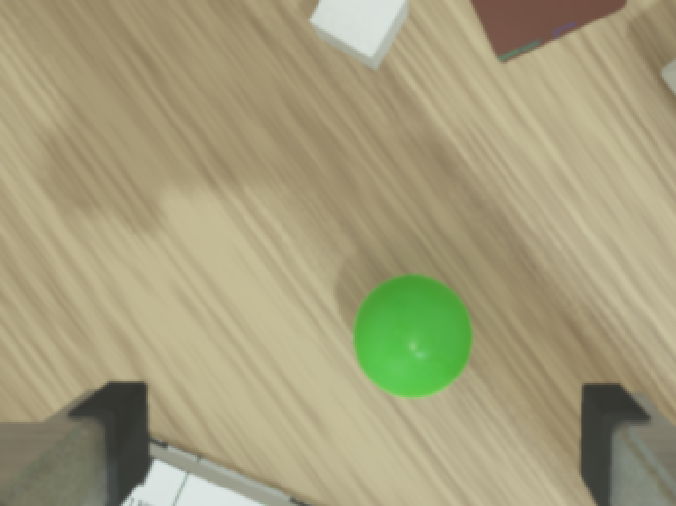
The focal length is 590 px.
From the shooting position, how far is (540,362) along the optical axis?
0.750 ft

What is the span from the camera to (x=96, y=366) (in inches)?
9.89

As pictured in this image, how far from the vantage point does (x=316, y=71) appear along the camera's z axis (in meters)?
0.225

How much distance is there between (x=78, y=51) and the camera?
0.235 meters

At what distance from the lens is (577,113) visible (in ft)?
0.703

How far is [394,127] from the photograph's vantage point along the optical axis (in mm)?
224

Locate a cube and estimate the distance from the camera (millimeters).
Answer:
(361, 14), 196 millimeters

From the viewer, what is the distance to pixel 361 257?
0.762ft

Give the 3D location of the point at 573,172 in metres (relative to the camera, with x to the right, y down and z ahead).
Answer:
(0.091, -0.031, 0.217)

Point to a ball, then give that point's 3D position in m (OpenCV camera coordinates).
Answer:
[412,335], at (0.025, 0.026, 0.191)

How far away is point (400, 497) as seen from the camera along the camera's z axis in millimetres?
243
